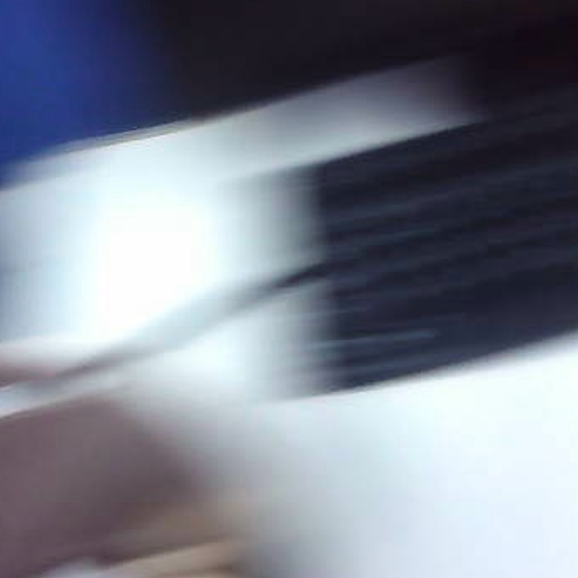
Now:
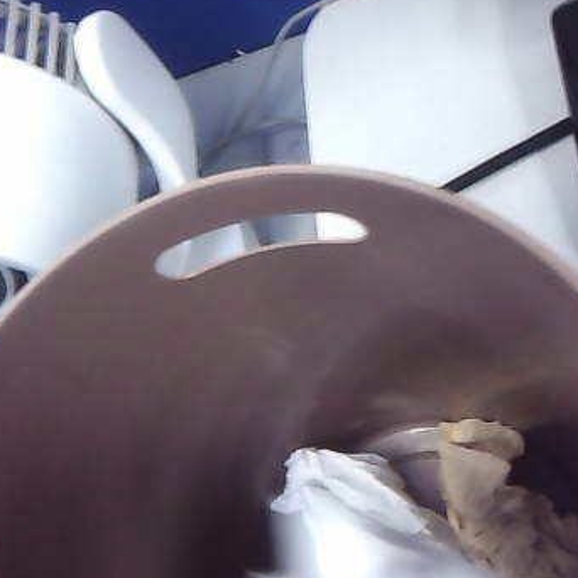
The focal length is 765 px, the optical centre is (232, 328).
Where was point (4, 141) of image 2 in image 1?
out of view
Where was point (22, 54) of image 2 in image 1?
out of view
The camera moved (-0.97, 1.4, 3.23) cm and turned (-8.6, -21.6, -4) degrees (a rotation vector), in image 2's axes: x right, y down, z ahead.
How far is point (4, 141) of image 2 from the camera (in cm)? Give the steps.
Same point in image 1: out of view, so can't triangulate
Depth by eye ≈ 33.8 cm
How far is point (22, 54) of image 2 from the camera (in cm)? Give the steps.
Same point in image 1: out of view, so can't triangulate
Depth by eye ≈ 36.4 cm
